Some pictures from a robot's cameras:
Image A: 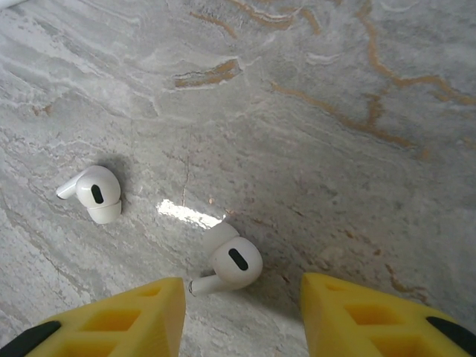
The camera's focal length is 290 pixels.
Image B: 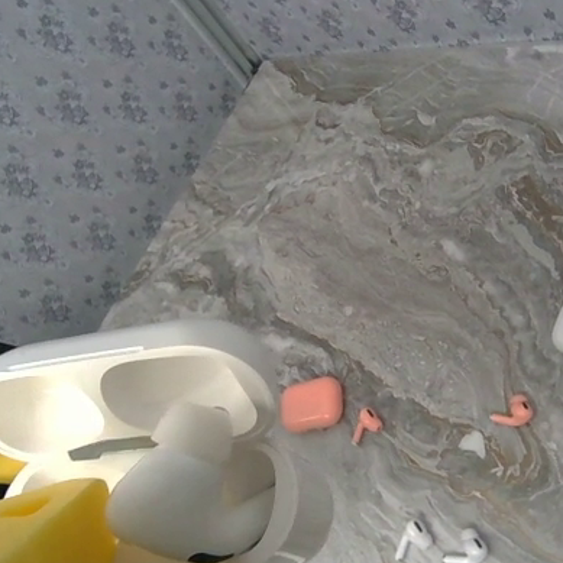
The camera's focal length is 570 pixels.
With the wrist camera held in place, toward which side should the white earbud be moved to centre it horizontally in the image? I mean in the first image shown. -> Right
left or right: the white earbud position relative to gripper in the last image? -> Right
